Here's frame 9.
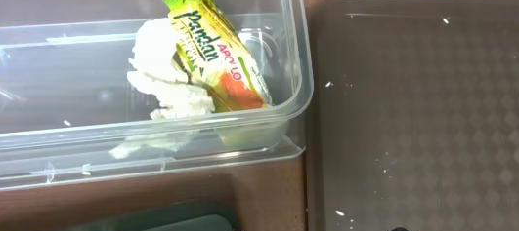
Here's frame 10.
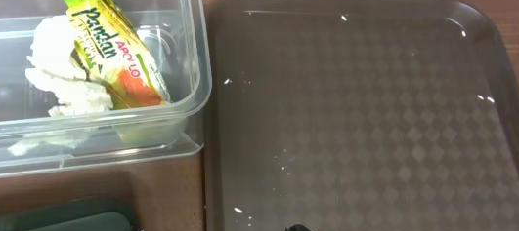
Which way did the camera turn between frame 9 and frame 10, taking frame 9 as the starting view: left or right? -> right
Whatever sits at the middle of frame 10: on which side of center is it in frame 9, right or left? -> right
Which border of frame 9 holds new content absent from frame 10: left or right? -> left
